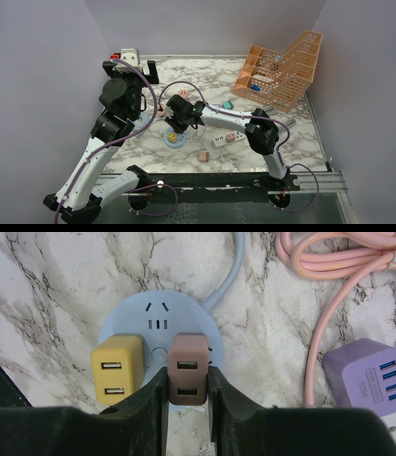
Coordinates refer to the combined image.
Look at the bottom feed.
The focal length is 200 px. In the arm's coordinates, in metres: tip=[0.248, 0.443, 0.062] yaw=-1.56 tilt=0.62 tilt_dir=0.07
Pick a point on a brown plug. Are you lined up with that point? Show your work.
Brown plug: at (188, 348)
Going straight down, the gripper lands at: (190, 370)
Offset right in the image ≈ 0.000 m
Offset up in the image ≈ 0.021 m
Image right, in the arm's axes = (cos(yaw), sin(yaw)) = (cos(-1.56), sin(-1.56)) = (0.011, -1.000)
Image up, in the arm's axes = (-sin(yaw), cos(yaw)) = (1.000, 0.011)
Move = offset right * image right + offset up * image up = 0.000 * (0.011, -1.000) + 0.021 * (1.000, 0.011) = (0.021, 0.000) m
Target = tip + move = (0.248, 0.443) + (0.021, 0.000) = (0.269, 0.443) m
Distance to move = sqrt(0.021^2 + 0.000^2) = 0.021 m
Lined up (within 0.02 m)? 0.021 >= 0.02, so no
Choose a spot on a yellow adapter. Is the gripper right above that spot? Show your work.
Yellow adapter: at (117, 367)
Going straight down, the gripper lands at: (190, 370)
Offset right in the image ≈ -0.046 m
Offset up in the image ≈ 0.007 m
Image right, in the arm's axes = (cos(yaw), sin(yaw)) = (cos(-1.56), sin(-1.56)) = (0.011, -1.000)
Image up, in the arm's axes = (-sin(yaw), cos(yaw)) = (1.000, 0.011)
Move = offset right * image right + offset up * image up = -0.046 * (0.011, -1.000) + 0.007 * (1.000, 0.011) = (0.006, 0.046) m
Target = tip + move = (0.248, 0.443) + (0.006, 0.046) = (0.254, 0.489) m
Distance to move = sqrt(0.006^2 + 0.046^2) = 0.046 m
Lined up (within 0.02 m)? 0.046 >= 0.02, so no
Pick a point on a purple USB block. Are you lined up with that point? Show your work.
Purple USB block: at (359, 367)
Going straight down, the gripper lands at: (190, 370)
Offset right in the image ≈ 0.140 m
Offset up in the image ≈ -0.006 m
Image right, in the arm's axes = (cos(yaw), sin(yaw)) = (cos(-1.56), sin(-1.56)) = (0.011, -1.000)
Image up, in the arm's axes = (-sin(yaw), cos(yaw)) = (1.000, 0.011)
Move = offset right * image right + offset up * image up = 0.140 * (0.011, -1.000) + (-0.006) * (1.000, 0.011) = (-0.004, -0.140) m
Target = tip + move = (0.248, 0.443) + (-0.004, -0.140) = (0.244, 0.303) m
Distance to move = sqrt((-0.004)^2 + (-0.140)^2) = 0.140 m
Lined up (within 0.02 m)? 0.140 >= 0.02, so no
